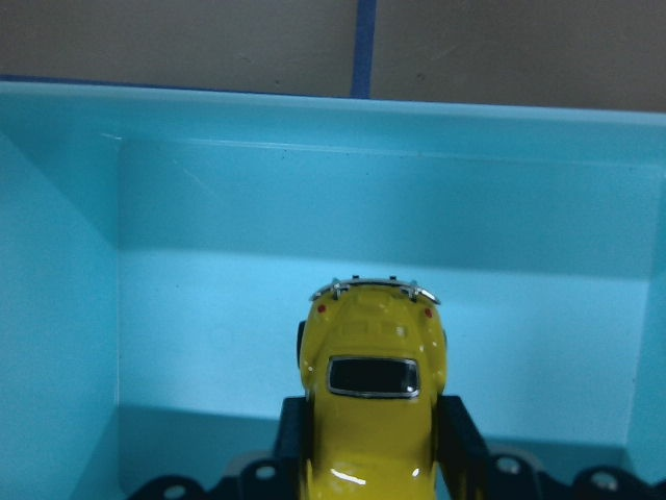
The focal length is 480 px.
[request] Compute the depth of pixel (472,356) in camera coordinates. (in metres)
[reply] 0.273 m.
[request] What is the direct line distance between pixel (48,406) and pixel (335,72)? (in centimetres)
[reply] 22.3 cm.
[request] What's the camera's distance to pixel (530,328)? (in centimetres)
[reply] 26.9 cm.
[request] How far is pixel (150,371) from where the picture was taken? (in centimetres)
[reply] 28.7 cm.
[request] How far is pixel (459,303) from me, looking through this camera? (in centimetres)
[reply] 27.0 cm.
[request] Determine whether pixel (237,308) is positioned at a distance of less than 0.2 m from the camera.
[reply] Nope.
